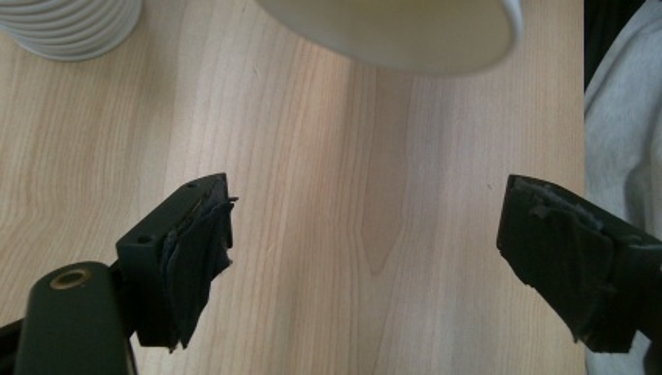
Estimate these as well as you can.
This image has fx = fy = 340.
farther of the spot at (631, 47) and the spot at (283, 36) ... spot at (631, 47)
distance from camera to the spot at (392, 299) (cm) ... 18
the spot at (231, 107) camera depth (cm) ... 19
